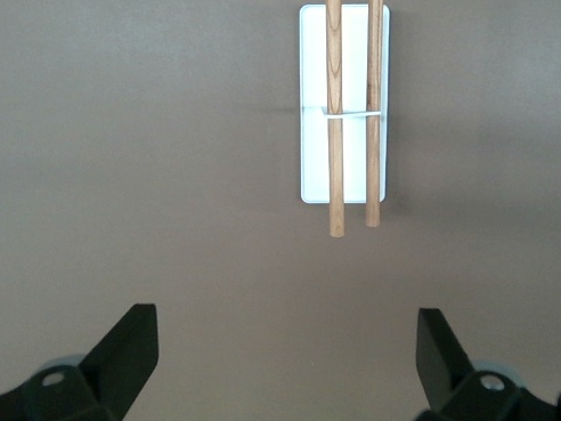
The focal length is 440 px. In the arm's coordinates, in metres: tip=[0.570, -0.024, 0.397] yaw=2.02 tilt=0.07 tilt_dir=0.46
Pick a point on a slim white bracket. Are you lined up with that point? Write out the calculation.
Slim white bracket: at (355, 138)
Spot straight below the gripper: (307, 167)
Error right in the image ≈ 0.057 m
Error up in the image ≈ 0.037 m
Image right, in the arm's axes = (cos(yaw), sin(yaw)) = (cos(2.02), sin(2.02)) = (-0.434, 0.901)
Image up, in the arm's axes = (-sin(yaw), cos(yaw)) = (-0.901, -0.434)
Move = error right · image right + error up · image up = 0.057 · (-0.434, 0.901) + 0.037 · (-0.901, -0.434) = (-0.058, 0.035) m
New position = tip + move = (0.570, -0.024) + (-0.058, 0.035) = (0.512, 0.011) m
Distance to move = √((-0.058)² + 0.035²) = 0.068 m
Lined up (within 0.02 m)? 0.068 ≥ 0.02, so no
